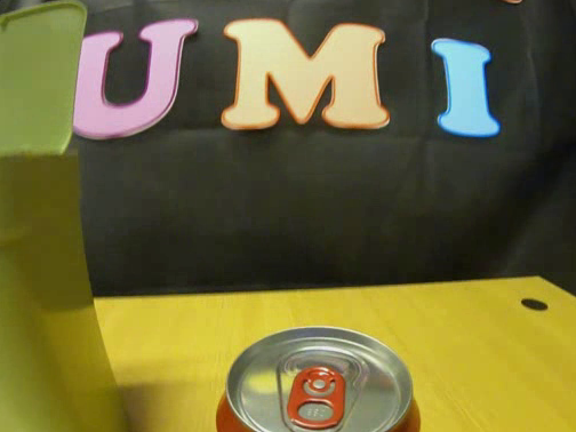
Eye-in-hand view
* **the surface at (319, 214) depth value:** 710mm
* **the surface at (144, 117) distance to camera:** 648mm
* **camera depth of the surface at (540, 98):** 647mm
